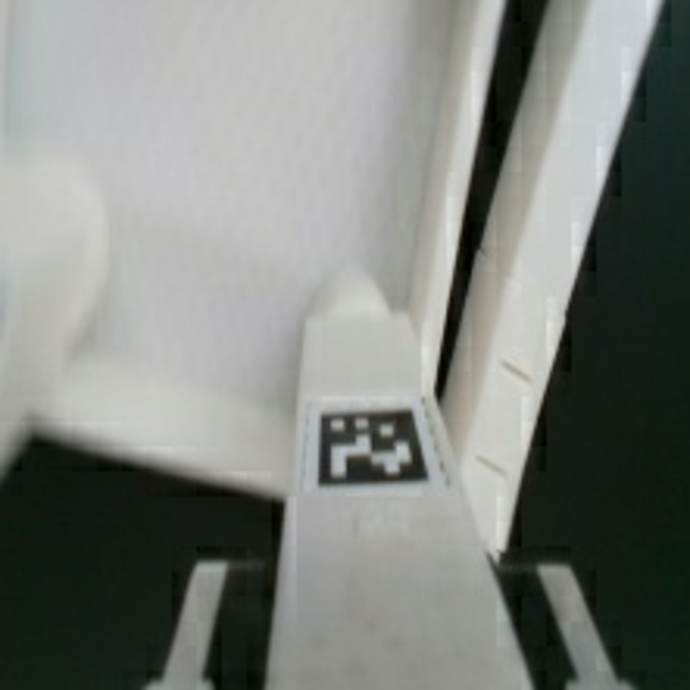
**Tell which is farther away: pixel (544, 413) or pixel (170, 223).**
Pixel (544, 413).

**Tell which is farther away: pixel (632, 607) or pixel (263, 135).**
Pixel (632, 607).

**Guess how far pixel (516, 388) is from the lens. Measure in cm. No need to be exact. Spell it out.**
Sixteen centimetres.

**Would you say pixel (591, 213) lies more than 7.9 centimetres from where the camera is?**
Yes.

